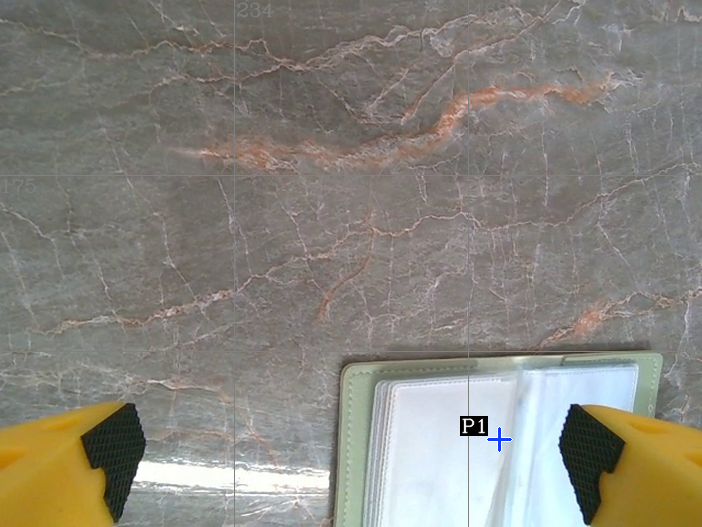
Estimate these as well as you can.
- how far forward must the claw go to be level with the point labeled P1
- 6.0cm
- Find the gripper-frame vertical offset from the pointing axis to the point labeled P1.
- down by 7.0cm
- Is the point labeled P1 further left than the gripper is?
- no
